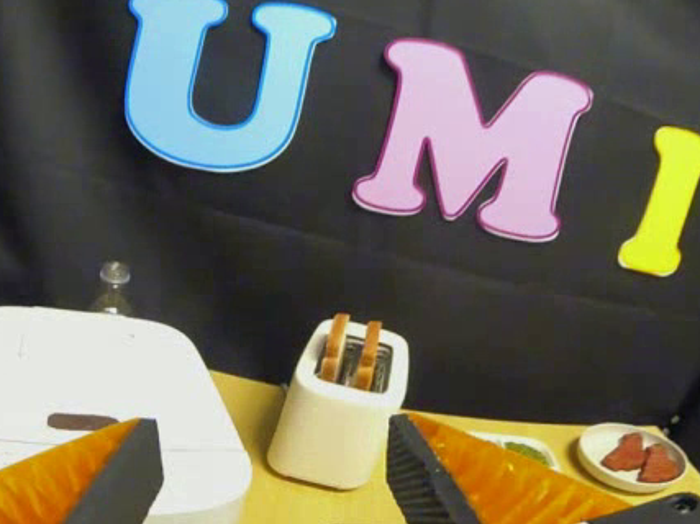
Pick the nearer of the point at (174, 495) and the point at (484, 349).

The point at (174, 495)

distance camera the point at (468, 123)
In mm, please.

About 786 mm

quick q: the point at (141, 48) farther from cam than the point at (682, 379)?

No

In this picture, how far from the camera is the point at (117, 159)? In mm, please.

About 750 mm

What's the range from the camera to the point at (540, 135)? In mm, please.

About 792 mm

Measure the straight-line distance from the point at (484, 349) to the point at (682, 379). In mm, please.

About 511 mm

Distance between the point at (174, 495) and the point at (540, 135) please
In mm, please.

About 762 mm

